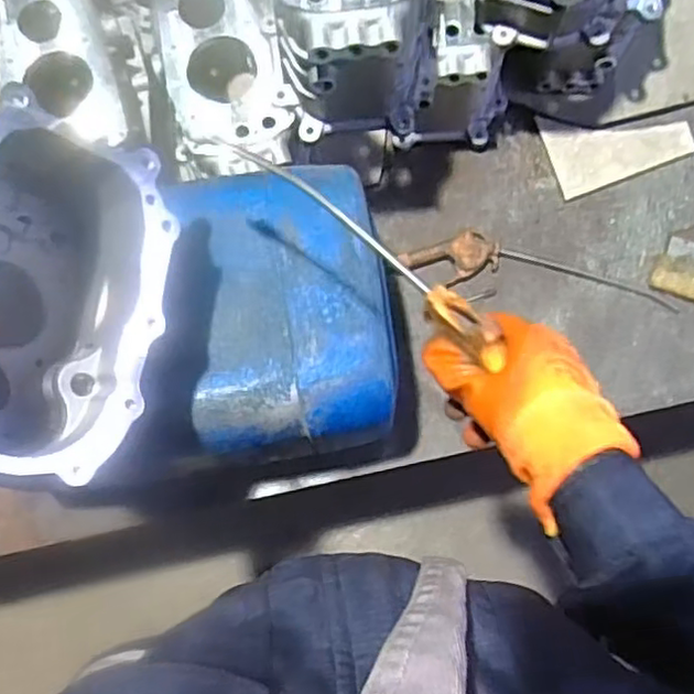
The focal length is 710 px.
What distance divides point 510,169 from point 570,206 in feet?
0.319

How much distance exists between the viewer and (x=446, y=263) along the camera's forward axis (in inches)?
38.32

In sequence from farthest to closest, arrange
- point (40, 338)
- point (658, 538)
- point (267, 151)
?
1. point (267, 151)
2. point (40, 338)
3. point (658, 538)

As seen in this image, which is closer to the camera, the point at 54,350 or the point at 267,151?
the point at 54,350

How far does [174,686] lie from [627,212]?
3.159 feet

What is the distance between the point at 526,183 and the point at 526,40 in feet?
0.690

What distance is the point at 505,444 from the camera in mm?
415

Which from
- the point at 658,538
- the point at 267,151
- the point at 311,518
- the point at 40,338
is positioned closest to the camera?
the point at 658,538

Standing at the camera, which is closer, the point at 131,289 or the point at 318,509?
the point at 131,289

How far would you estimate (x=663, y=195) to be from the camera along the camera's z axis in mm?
1019

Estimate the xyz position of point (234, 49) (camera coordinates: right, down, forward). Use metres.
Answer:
(-0.126, -0.323, 0.854)

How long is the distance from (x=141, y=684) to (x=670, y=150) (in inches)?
40.92

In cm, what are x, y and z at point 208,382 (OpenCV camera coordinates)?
(-13.5, 3.9, 69.6)

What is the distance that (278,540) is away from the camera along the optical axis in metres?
1.272

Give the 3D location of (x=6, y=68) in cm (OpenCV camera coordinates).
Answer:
(-39.1, -31.0, 87.5)

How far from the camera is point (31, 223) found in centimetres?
69.8

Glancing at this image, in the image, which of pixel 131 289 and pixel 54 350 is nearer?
pixel 131 289

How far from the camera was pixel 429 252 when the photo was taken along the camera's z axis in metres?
0.973

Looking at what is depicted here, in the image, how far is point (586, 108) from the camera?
3.373 ft

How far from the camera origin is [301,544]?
1267 mm

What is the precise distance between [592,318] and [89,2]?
72.1cm

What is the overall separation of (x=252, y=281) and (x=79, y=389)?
0.199 metres

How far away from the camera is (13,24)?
2.845 feet
